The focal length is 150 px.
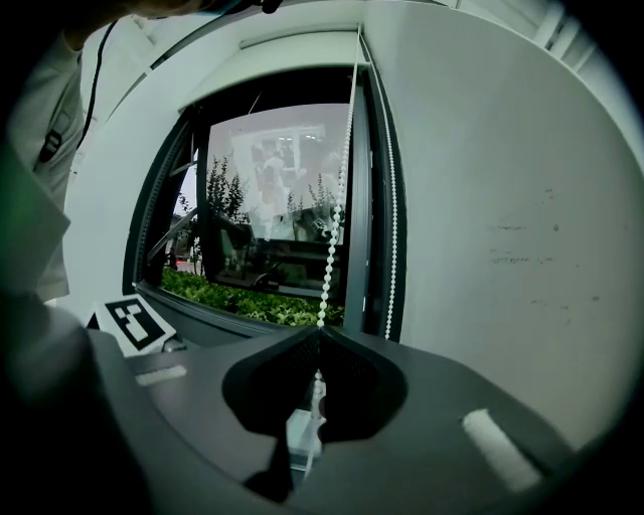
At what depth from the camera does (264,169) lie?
0.496 metres

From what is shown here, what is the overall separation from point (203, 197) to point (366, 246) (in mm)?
693

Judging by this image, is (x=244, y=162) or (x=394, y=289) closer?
(x=394, y=289)

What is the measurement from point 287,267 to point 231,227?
281mm

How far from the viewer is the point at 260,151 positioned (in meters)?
0.482

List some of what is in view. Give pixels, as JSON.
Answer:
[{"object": "chain", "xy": [334, 236]}, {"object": "window", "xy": [261, 220]}]

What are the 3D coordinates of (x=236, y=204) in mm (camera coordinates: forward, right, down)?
(530, -337, -193)

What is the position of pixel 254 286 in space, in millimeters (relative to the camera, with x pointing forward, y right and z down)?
(608, -297, 136)

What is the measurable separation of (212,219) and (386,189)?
667mm

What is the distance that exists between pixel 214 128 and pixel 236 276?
68.2 centimetres

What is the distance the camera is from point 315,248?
560mm

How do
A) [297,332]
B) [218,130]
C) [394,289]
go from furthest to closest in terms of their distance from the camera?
[218,130] > [394,289] > [297,332]

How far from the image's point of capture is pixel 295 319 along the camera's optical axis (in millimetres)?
629

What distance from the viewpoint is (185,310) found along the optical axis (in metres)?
0.261

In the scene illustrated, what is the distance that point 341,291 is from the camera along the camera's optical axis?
576 millimetres

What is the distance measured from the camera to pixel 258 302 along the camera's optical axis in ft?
2.379

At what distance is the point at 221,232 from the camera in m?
0.570

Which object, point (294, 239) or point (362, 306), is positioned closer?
point (362, 306)
